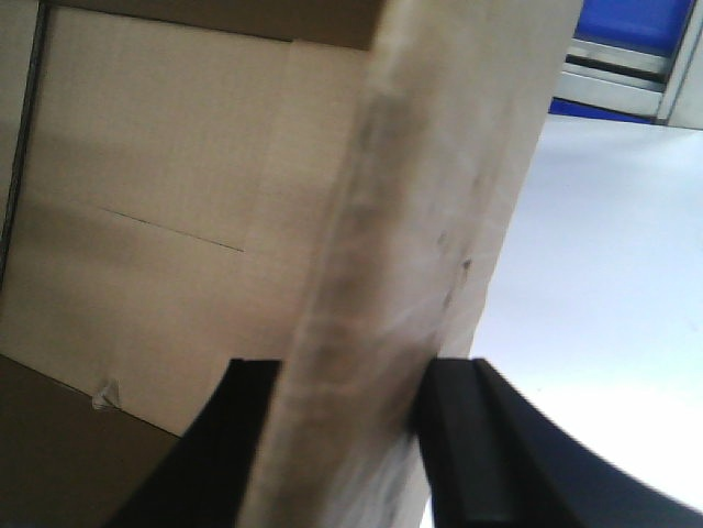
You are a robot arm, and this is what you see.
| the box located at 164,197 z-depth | 35.6 cm |
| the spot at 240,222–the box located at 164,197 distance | 5.6 cm |
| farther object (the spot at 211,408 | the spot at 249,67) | The spot at 249,67 |
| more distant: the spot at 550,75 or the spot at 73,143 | The spot at 73,143 |
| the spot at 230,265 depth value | 34.6 cm |
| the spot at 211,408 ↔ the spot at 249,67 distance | 29.7 cm |
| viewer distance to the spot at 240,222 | 34.2 cm |
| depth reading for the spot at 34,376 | 39.2 cm |
